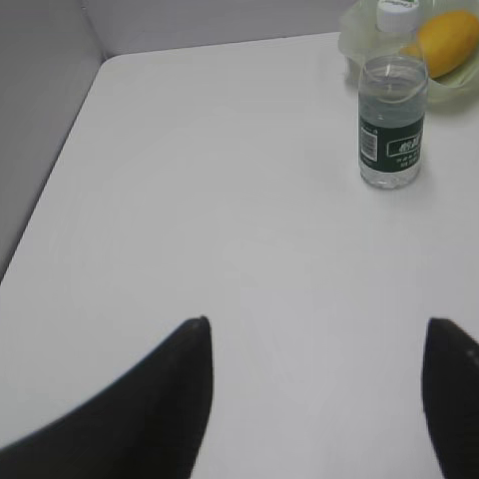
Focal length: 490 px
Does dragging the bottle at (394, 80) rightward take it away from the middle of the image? yes
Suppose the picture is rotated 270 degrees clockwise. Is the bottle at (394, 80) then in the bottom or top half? top
